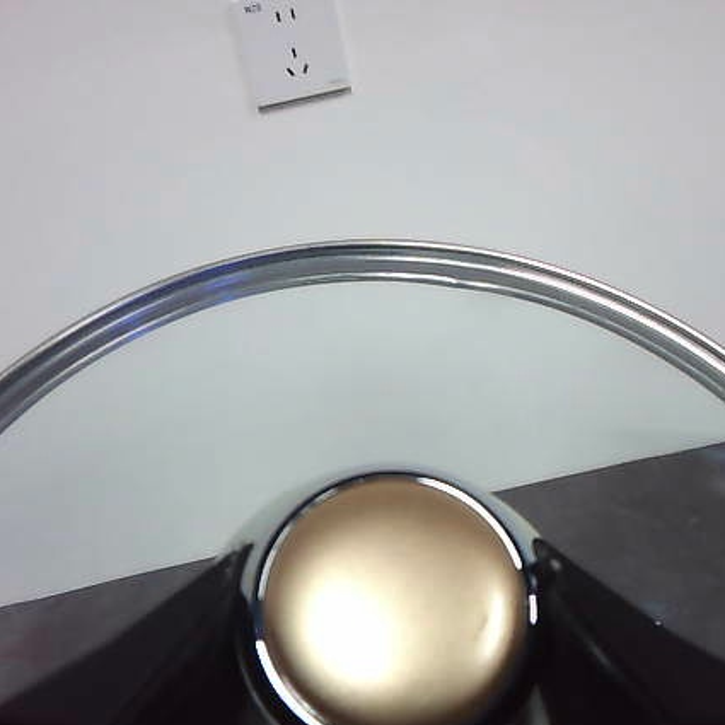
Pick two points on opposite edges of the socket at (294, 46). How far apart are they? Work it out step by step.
Actual span: about 9.8 cm
Edge pixels: (239, 58), (342, 36)
Apparent span = sqrt((342 - 239)^2 + (58 - 36)^2) = 105 px
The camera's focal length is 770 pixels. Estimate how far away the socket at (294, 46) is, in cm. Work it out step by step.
Distance = focal length * actual span / apparent span = 770 * 9.8 / 105 = 71.9 cm
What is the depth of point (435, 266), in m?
0.276
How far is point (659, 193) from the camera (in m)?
0.788
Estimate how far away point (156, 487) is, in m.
0.826
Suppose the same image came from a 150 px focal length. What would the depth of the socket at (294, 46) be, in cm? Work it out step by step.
Distance = focal length * actual span / apparent span = 150 * 9.8 / 105 = 14.0 cm
